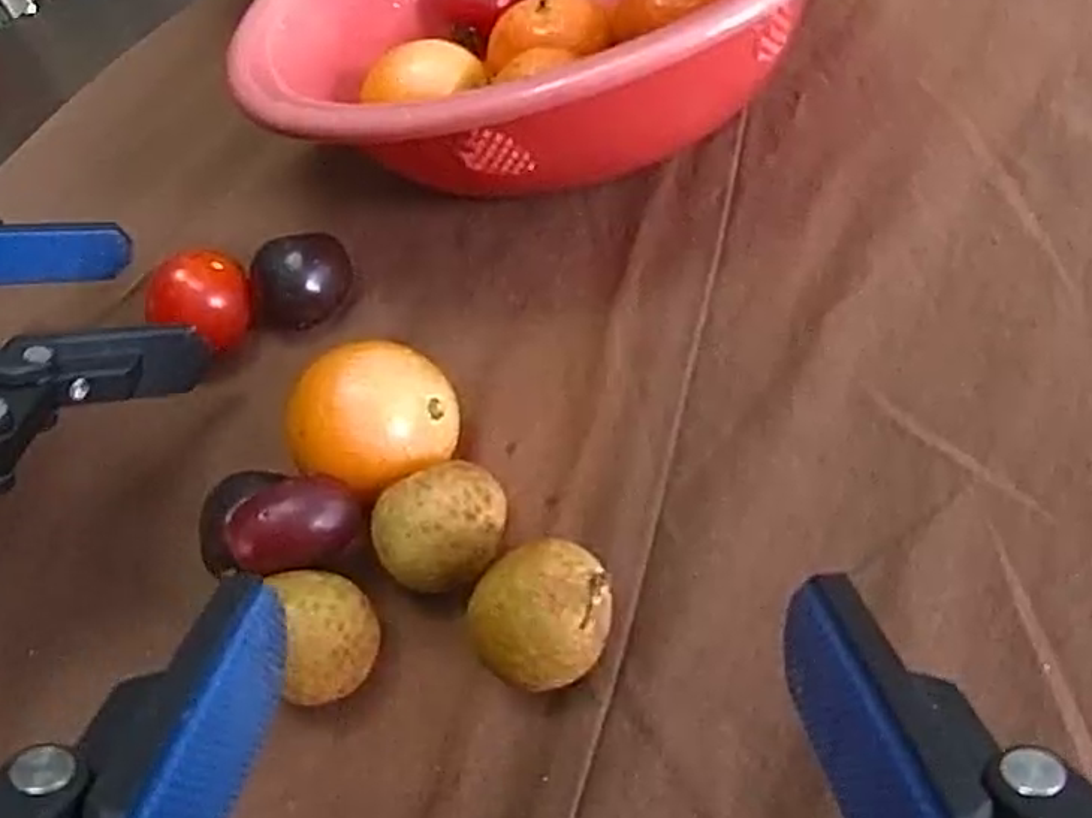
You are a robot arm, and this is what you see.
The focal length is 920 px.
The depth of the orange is 183 mm.
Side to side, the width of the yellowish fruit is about 25 mm.
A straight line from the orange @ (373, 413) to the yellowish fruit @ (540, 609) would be 55 mm long.
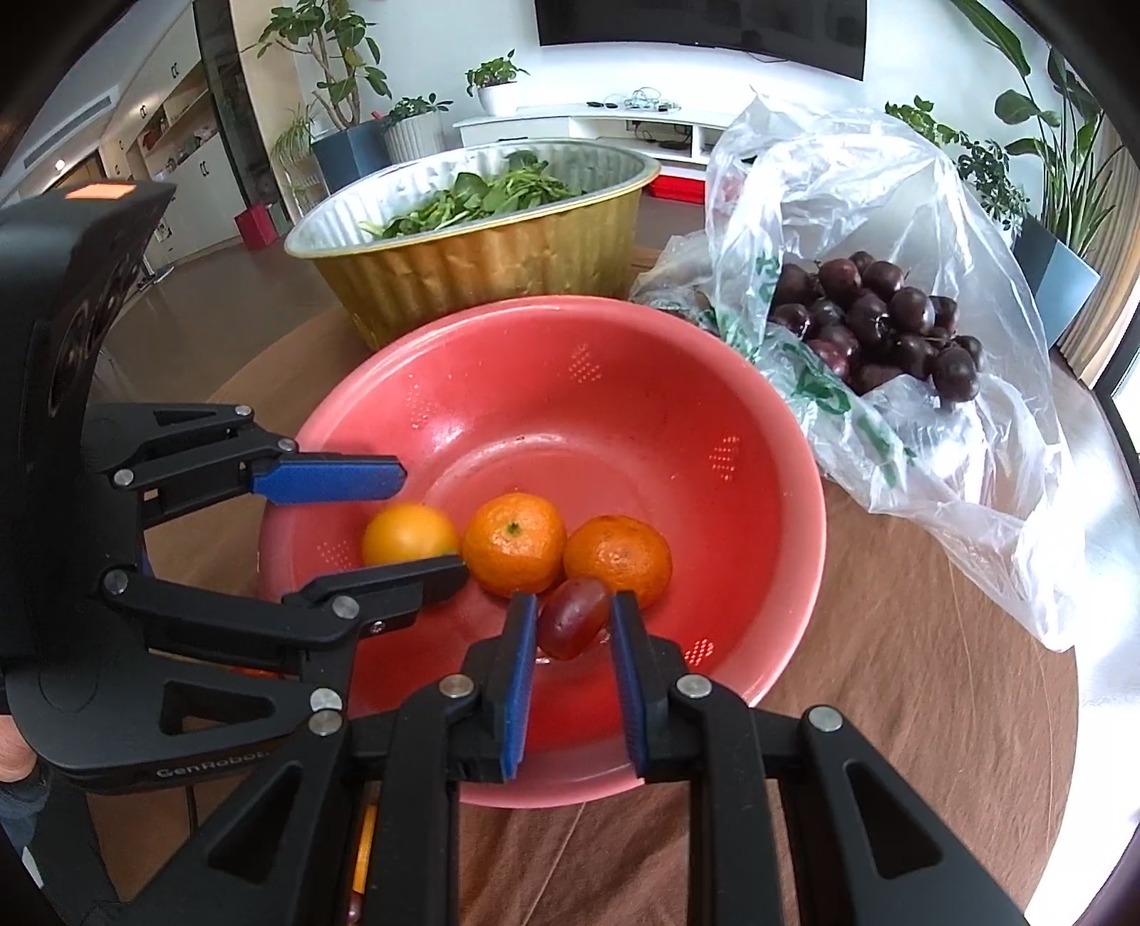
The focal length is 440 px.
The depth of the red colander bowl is 185 mm.
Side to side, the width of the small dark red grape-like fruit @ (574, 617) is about 18 mm.
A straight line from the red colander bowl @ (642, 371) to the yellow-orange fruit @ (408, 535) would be 118 mm long.
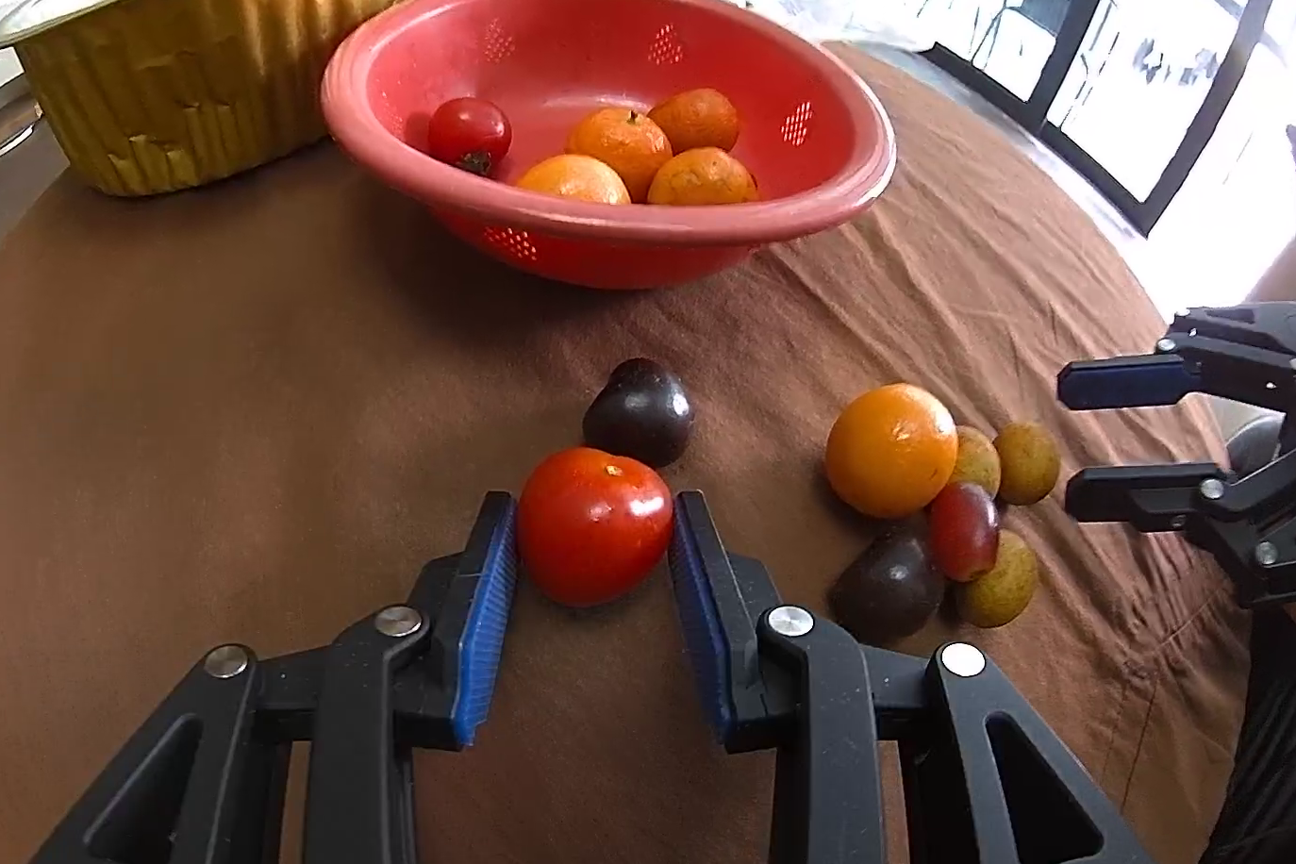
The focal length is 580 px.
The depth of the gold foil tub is 163 mm.
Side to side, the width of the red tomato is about 30 mm.
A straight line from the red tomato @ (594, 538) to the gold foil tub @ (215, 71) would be 207 mm long.
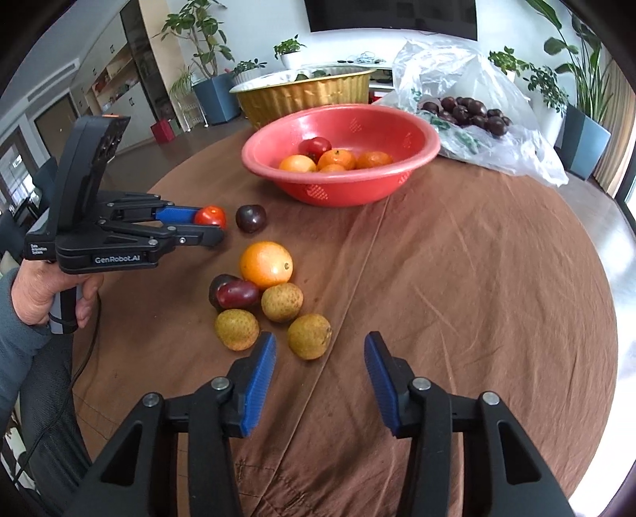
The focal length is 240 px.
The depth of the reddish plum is 147 mm.
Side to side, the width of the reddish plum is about 18 mm.
